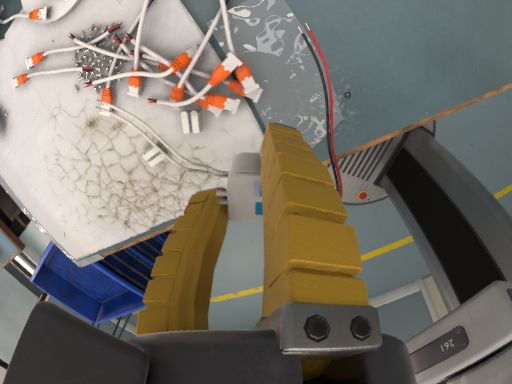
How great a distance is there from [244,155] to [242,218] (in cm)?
3.5

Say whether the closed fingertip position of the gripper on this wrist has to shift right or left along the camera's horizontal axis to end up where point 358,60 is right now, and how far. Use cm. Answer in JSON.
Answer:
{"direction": "right", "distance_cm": 9.1}

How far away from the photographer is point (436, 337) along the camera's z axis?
22.7cm

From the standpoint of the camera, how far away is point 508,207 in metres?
1.31

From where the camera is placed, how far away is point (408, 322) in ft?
5.24

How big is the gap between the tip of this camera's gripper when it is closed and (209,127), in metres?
0.12

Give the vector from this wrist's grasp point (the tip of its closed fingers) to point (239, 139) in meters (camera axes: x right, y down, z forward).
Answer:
(-0.019, -0.051, 0.098)

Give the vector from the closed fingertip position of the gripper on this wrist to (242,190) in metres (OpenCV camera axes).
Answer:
(-0.010, -0.001, -0.016)

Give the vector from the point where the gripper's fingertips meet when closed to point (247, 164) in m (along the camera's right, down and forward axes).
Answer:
(-0.008, -0.014, -0.013)

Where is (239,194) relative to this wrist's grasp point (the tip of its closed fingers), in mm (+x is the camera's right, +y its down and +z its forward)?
(-12, 1, -15)

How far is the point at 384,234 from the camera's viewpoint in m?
1.43

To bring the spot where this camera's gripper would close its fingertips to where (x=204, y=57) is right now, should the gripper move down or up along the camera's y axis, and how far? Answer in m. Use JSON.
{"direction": "up", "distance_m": 0.116}

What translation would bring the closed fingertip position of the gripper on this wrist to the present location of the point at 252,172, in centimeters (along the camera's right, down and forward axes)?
(-0.5, -1.0, -1.9)

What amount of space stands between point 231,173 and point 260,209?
0.081 ft

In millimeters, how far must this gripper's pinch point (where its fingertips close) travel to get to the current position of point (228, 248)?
1404

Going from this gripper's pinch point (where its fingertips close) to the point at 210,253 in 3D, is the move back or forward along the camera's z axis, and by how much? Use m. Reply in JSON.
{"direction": "back", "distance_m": 0.030}

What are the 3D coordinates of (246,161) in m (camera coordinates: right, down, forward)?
(-0.005, -0.016, 0.130)

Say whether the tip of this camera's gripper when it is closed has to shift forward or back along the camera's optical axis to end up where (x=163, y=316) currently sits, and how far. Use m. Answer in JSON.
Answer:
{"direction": "back", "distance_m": 0.061}

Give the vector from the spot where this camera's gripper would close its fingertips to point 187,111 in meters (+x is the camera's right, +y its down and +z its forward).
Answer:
(-0.067, -0.075, 0.077)

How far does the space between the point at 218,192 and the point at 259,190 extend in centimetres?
2.1
